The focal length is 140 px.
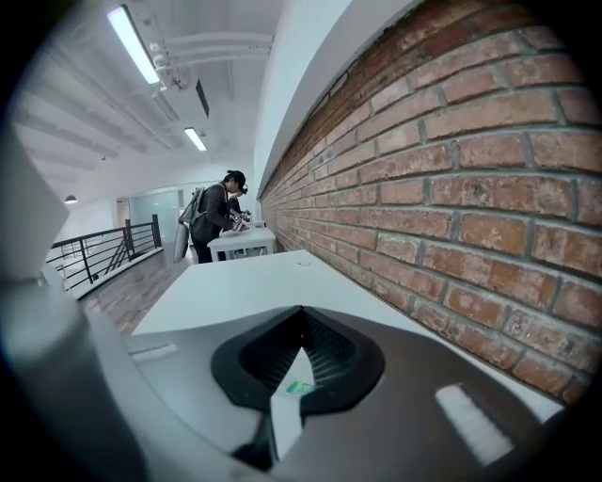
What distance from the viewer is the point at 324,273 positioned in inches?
19.05

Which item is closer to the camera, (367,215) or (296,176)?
(367,215)

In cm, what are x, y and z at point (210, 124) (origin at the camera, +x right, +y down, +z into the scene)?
(-202.4, -249.0, 227.3)

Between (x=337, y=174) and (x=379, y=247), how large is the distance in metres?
0.277

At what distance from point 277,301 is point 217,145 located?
468.8 cm

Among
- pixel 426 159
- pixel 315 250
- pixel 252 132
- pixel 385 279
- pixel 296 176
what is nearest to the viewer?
pixel 426 159

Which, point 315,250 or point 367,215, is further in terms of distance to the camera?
point 315,250

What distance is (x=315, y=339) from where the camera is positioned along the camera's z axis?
8.5 centimetres

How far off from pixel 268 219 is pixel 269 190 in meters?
0.646

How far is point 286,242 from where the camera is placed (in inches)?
50.85

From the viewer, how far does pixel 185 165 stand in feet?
10.862

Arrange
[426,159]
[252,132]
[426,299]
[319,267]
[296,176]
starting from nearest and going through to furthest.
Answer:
[426,159] → [426,299] → [319,267] → [296,176] → [252,132]

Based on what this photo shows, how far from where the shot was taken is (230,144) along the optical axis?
3380 mm

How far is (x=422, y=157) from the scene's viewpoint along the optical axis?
188 mm

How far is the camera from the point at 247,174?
3933 millimetres

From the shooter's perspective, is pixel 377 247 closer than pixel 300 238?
Yes

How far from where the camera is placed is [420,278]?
8.75 inches

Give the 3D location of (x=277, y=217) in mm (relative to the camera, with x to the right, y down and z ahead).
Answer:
(-303, -242, 1632)

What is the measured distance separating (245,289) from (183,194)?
498.4 cm

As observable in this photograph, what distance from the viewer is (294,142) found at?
0.781 metres

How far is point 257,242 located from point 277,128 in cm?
87.7

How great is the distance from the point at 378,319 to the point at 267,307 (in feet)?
0.817

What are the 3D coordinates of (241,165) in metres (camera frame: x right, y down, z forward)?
(-1.861, -2.219, 3.818)
